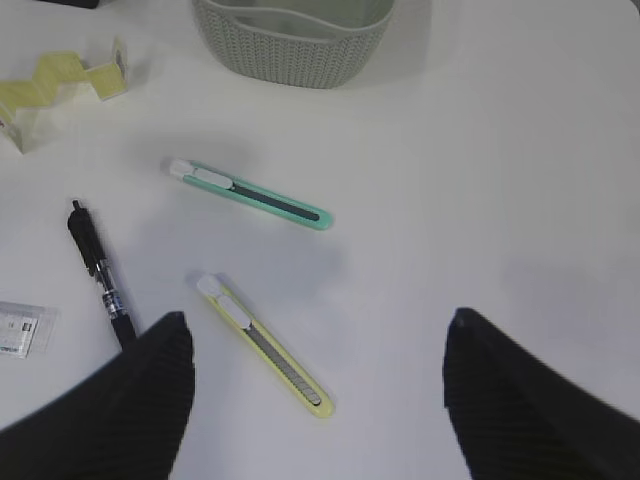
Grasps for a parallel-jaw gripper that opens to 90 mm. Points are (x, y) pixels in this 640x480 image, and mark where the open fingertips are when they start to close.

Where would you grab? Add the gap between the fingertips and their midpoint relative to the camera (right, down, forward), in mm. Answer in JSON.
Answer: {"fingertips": [[98, 62], [143, 72]], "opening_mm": 36, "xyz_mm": [-161, -123, 396]}

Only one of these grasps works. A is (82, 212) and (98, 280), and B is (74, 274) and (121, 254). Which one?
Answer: B

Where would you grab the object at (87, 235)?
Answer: [[73, 280], [126, 258]]

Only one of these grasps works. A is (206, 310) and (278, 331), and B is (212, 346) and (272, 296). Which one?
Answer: B

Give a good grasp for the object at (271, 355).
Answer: [[245, 363], [284, 325]]

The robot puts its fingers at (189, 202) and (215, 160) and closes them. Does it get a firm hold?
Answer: Yes

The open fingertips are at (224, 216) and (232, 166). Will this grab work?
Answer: Yes

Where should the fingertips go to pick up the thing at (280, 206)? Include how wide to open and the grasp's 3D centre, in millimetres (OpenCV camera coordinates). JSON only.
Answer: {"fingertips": [[251, 217], [265, 179]], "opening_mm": 34, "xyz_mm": [-49, -18, 379]}

